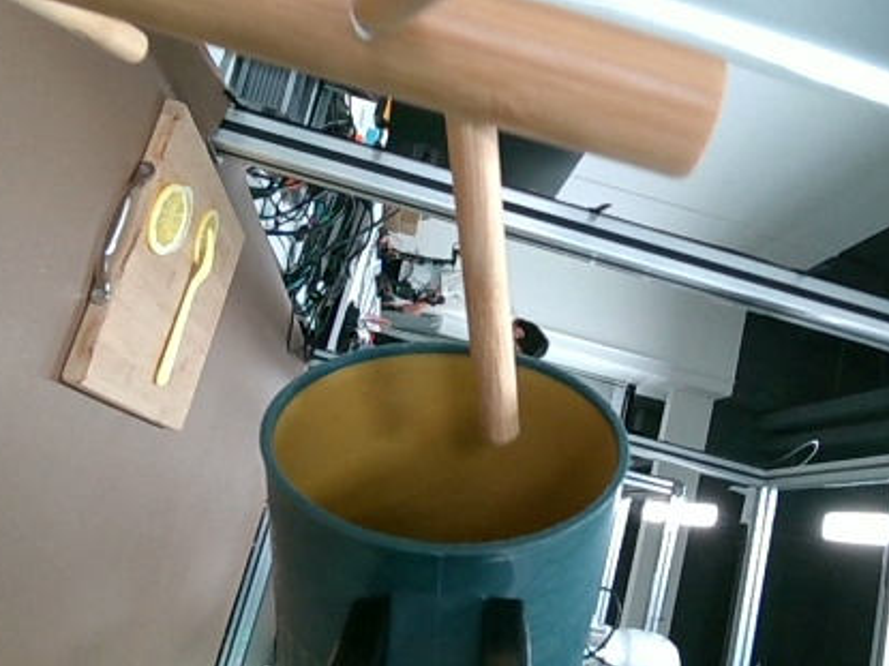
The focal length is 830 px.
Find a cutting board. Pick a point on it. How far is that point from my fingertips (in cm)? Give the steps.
Where the fingertips would meet: at (436, 646), depth ~ 16.4 cm
Cutting board: at (123, 335), depth ~ 66.2 cm
Forward = object depth - fingertip depth = 66.2 - 16.4 = 49.8 cm
Right of the fingertips ~ -28.2 cm
Down from the fingertips ~ -6.0 cm
Total distance = sqrt(forward**2 + right**2 + down**2) = sqrt(49.8**2 + (-28.2)**2 + (-6.0)**2) = 57.5 cm
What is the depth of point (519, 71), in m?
0.145
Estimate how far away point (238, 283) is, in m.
1.067
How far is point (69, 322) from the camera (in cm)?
59.5
